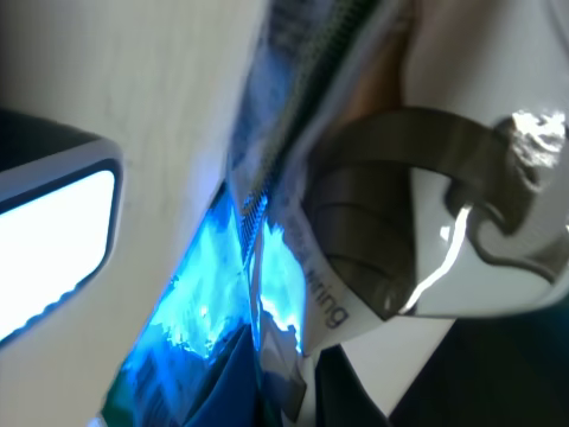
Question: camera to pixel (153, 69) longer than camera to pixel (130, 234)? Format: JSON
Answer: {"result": false}

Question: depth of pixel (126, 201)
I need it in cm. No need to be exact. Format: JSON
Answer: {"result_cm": 25}

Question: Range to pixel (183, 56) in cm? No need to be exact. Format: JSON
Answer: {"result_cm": 21}

